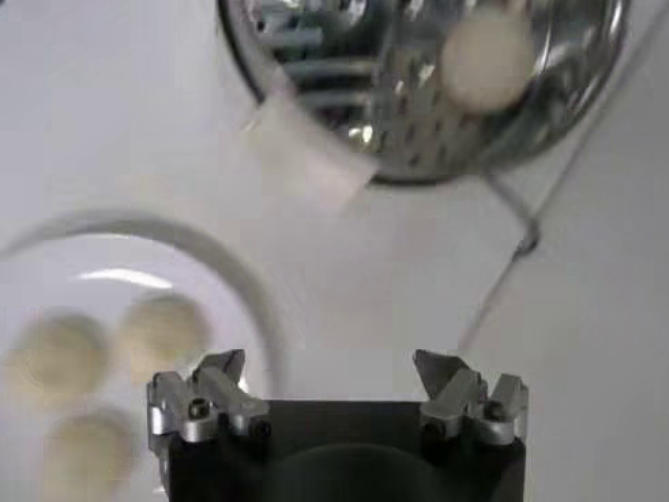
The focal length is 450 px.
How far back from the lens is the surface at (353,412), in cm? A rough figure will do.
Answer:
16 centimetres
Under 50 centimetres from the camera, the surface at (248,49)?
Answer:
yes
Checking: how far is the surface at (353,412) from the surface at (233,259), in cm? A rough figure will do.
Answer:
33 centimetres
